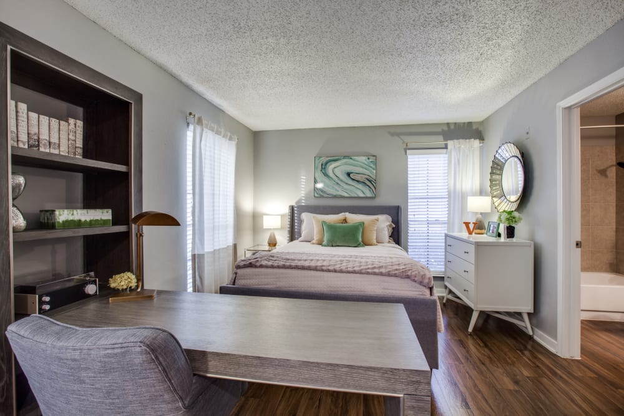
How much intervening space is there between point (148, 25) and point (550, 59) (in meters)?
3.14

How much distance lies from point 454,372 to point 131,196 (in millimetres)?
2600

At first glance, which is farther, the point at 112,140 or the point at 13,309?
the point at 112,140

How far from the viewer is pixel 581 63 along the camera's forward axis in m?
2.25

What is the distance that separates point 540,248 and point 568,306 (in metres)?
0.57

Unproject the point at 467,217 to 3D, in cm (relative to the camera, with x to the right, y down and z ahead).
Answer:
(226, 14, 419)

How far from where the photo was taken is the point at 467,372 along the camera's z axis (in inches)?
85.4

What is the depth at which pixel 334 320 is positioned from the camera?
1.27m

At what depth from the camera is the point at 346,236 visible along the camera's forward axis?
364 centimetres

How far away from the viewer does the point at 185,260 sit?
297 centimetres

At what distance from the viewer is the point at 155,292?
5.58 feet

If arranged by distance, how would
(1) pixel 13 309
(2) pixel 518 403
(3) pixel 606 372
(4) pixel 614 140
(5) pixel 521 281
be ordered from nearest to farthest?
1. (1) pixel 13 309
2. (2) pixel 518 403
3. (3) pixel 606 372
4. (5) pixel 521 281
5. (4) pixel 614 140

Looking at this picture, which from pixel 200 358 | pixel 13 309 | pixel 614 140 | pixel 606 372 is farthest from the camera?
pixel 614 140

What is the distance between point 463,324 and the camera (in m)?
3.09

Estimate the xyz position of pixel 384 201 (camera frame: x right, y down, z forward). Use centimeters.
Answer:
(112, -10, 447)

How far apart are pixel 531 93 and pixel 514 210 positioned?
47.7 inches

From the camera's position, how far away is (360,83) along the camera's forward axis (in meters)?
2.90

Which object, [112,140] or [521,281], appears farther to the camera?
[521,281]

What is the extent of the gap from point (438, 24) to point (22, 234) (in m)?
2.61

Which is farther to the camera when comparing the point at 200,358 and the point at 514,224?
the point at 514,224

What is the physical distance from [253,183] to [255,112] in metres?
1.33

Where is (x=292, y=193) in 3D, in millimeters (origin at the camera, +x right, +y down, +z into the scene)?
(-321, -245, 4723)

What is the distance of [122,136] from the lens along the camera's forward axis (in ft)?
6.11
